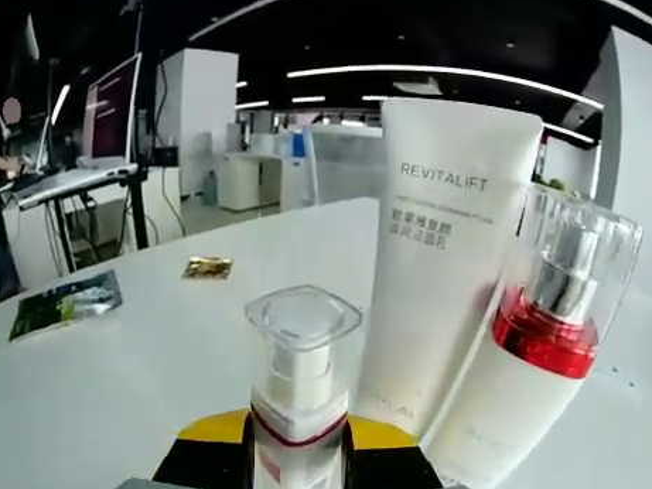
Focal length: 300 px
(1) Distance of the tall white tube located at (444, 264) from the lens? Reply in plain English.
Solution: Looking through the camera, the tall white tube located at (444, 264) is about 9.4 cm away.
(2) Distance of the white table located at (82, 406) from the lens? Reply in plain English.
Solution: Looking through the camera, the white table located at (82, 406) is about 13.8 cm away.
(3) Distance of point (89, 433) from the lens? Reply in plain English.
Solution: Looking through the camera, point (89, 433) is about 12.0 cm away.
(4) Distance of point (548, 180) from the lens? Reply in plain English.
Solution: Looking through the camera, point (548, 180) is about 368.6 cm away.
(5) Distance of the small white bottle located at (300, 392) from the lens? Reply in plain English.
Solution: Looking through the camera, the small white bottle located at (300, 392) is about 8.0 cm away.
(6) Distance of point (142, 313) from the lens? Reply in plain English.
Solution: Looking through the camera, point (142, 313) is about 26.2 cm away.
